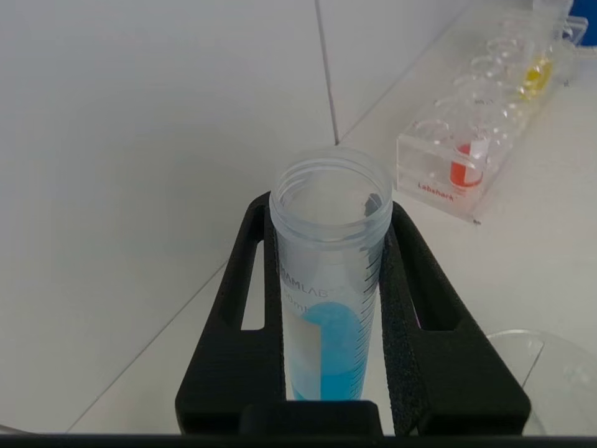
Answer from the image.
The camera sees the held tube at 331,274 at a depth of 11.0 cm.
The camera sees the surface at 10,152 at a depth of 21.8 cm.
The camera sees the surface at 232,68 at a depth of 31.7 cm.
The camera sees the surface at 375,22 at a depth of 44.1 cm.
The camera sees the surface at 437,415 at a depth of 6.3 cm.
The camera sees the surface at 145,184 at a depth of 29.7 cm.
